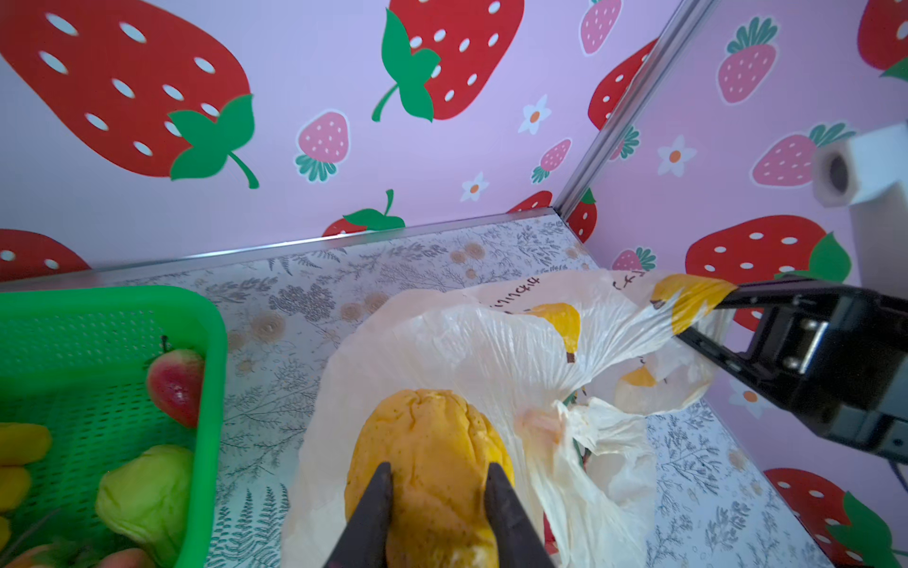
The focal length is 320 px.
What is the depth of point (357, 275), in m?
0.493
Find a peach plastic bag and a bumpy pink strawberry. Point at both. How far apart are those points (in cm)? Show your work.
Peach plastic bag: at (512, 344), depth ~ 19.3 cm
Bumpy pink strawberry: at (323, 140), depth ~ 41.8 cm
Difference in the image plane ~ 29.6 cm
Depth difference = 41.8 - 19.3 = 22.5 cm
Total distance = sqrt(difference in the image plane**2 + depth difference**2) = sqrt(29.6**2 + 22.5**2) = 37.2 cm
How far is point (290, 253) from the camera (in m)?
0.483
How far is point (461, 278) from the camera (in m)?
0.546
